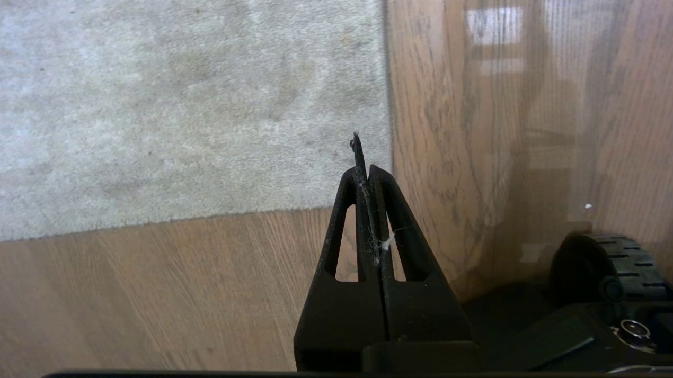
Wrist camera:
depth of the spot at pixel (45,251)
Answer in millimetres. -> 574 mm
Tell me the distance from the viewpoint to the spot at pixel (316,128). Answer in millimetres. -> 447 mm
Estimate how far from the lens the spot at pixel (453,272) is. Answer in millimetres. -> 551 mm
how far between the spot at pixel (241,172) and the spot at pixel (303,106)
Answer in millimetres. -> 129 mm
